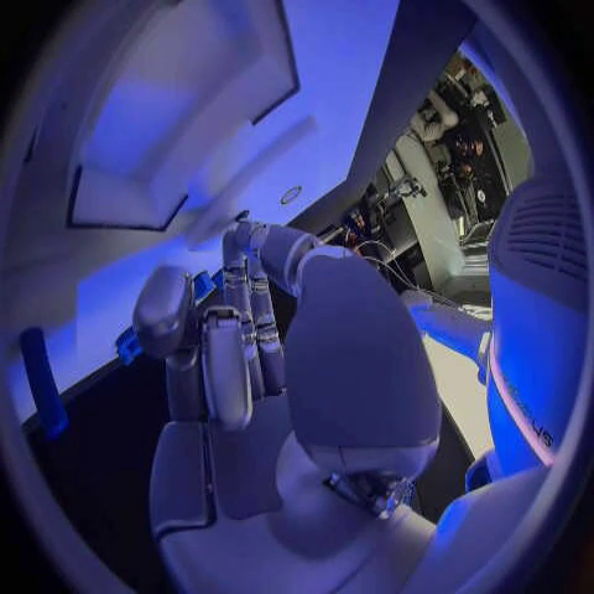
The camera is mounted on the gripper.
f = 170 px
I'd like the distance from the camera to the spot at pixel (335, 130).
It's roughly 9.7 centimeters from the lens.
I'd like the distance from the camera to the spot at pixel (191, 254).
It's roughly 12.0 centimeters from the lens.
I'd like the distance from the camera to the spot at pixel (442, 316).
It's roughly 34.9 centimeters from the lens.
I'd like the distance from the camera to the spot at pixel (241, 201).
It's roughly 10.3 centimeters from the lens.
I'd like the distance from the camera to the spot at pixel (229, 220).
It's roughly 11.5 centimeters from the lens.
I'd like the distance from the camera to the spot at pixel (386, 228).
It's roughly 123.8 centimeters from the lens.
